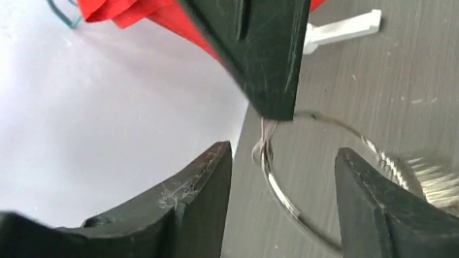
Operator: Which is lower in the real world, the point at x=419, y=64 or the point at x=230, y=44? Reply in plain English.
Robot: The one that's lower is the point at x=419, y=64.
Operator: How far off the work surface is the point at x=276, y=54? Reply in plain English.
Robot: Measured up from the work surface, the point at x=276, y=54 is at 36.8cm.
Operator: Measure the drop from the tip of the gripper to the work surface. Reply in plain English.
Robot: The tool tip's height over the work surface is 34.8cm.
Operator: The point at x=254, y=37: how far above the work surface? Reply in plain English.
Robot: Measured up from the work surface, the point at x=254, y=37 is at 37.6cm.
